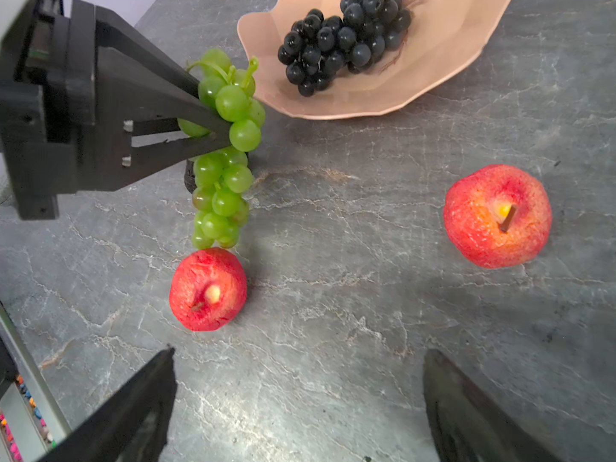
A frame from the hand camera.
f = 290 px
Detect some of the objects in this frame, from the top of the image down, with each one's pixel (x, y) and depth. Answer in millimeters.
red apple: [497, 216]; 162 mm
red apple: [208, 290]; 212 mm

